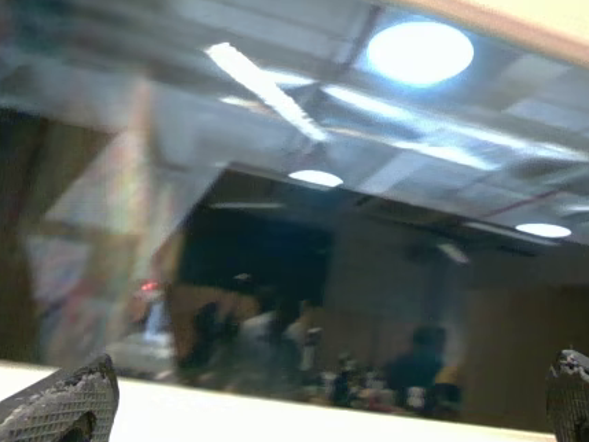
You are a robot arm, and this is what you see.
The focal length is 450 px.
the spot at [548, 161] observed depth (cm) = 109
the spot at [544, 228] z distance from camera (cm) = 106
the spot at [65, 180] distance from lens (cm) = 84
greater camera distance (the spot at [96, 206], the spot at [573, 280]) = spot at [573, 280]
